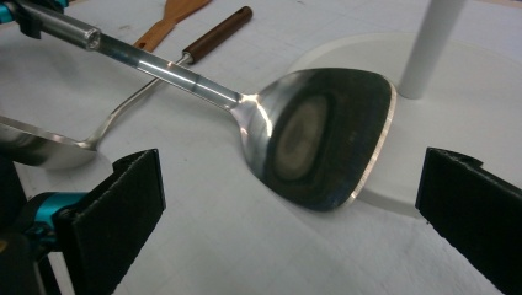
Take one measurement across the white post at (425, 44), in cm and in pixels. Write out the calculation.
Real span ≈ 1.8 cm
Opposite edges: (417, 40), (441, 51)
Span in the image = √((441 − 417)² + (51 − 40)²) = 26 px
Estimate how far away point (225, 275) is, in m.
0.141
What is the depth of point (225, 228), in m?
0.159
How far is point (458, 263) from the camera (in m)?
0.134
